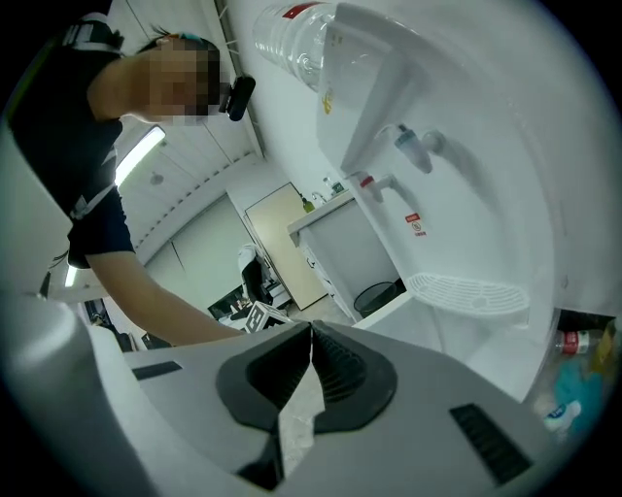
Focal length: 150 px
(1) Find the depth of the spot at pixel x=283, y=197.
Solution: about 230.3 cm
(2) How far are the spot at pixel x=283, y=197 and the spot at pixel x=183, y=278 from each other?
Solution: about 278.9 cm
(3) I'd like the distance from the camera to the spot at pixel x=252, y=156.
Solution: about 258.8 cm
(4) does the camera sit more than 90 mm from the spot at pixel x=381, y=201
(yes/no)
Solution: yes
